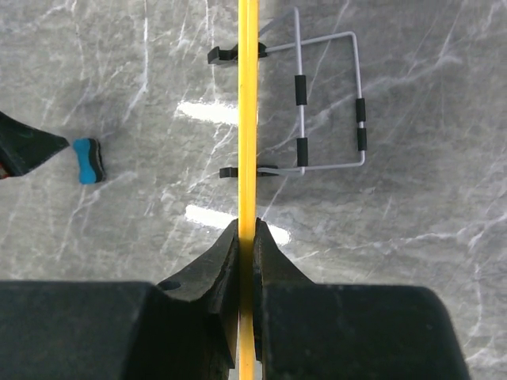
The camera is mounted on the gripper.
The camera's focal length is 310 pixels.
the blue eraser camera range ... 47.5 cm
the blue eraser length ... 6.9 cm
